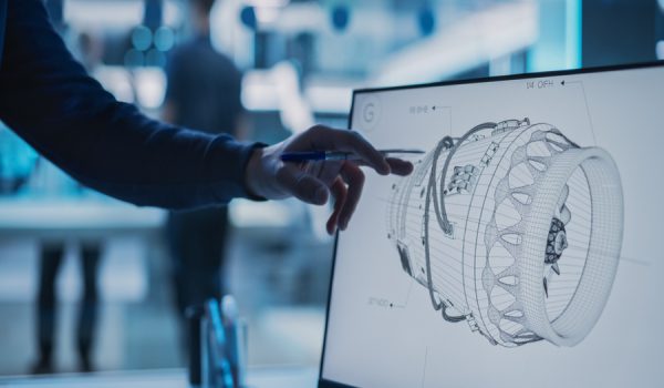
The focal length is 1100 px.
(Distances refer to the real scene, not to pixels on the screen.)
The distance separating the point at <52, 256> and the point at <11, 206> is roughly 1.13 m.
Straight-line distance, the point at <400, 329> to the blurred person standing @ <58, 255>: 3.65 m.
The distance between the lens and the blurred person standing @ <58, 255> is 4.95 m.
Along the camera's viewing axis, the point at <11, 206> is 5.94 m out.
The depth of the point at <400, 329> is 1.55 m.
The difference in camera distance, the point at <52, 256> minus the point at <198, 121>, is 1.06 m.
